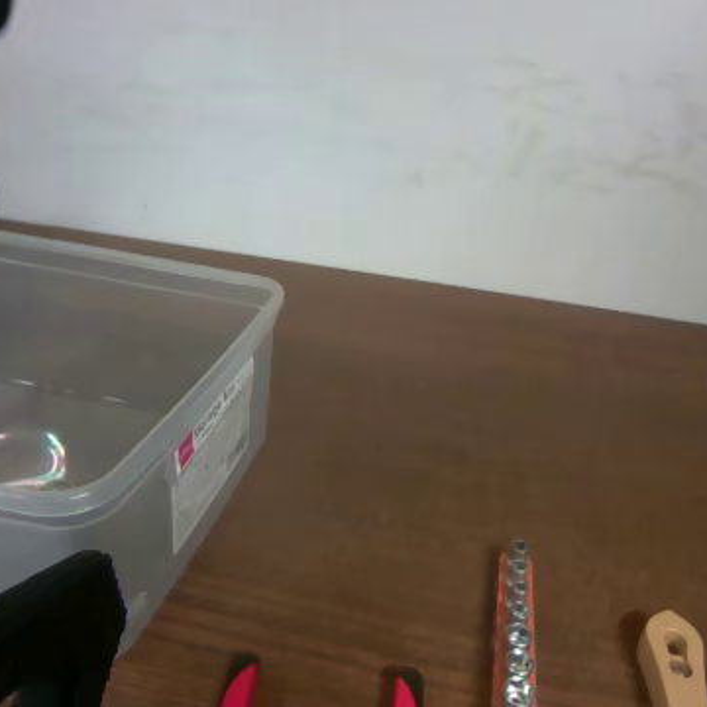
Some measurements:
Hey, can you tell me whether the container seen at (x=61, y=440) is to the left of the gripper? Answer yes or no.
Yes
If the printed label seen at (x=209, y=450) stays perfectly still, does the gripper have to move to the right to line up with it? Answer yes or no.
No
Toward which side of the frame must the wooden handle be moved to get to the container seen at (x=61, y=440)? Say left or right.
left
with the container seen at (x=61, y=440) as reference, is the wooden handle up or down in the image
down
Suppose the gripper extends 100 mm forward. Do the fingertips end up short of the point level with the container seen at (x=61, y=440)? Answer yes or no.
Yes
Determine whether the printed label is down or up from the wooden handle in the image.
up
